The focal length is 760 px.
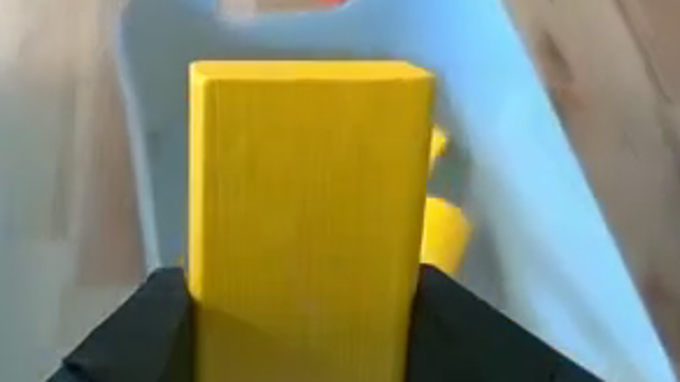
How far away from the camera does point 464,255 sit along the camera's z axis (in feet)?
1.029

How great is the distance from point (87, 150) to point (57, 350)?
91mm

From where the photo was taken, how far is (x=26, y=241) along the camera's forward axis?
0.302 m

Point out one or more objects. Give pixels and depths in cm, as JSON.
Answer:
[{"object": "yellow bar block", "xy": [308, 217], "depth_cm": 9.0}, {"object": "white bin", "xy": [152, 78], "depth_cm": 29.1}]

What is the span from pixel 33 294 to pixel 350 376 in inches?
9.14

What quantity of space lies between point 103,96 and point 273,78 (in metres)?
0.275

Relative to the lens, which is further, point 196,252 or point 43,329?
point 43,329

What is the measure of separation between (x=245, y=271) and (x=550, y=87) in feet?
0.985

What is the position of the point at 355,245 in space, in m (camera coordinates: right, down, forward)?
(0.001, 0.007, 0.092)

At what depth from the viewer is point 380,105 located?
0.088 meters

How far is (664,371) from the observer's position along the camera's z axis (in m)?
0.219

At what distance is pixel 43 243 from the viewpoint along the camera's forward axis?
302 mm

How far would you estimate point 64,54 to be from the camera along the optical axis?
349 mm

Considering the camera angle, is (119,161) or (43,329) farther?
(119,161)

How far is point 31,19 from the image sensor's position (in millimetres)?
357

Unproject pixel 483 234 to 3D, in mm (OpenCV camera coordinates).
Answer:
(56, 17, 316)

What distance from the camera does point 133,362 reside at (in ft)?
0.241

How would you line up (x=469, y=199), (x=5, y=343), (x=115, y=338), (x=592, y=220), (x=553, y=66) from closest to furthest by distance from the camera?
(x=115, y=338) → (x=592, y=220) → (x=5, y=343) → (x=469, y=199) → (x=553, y=66)
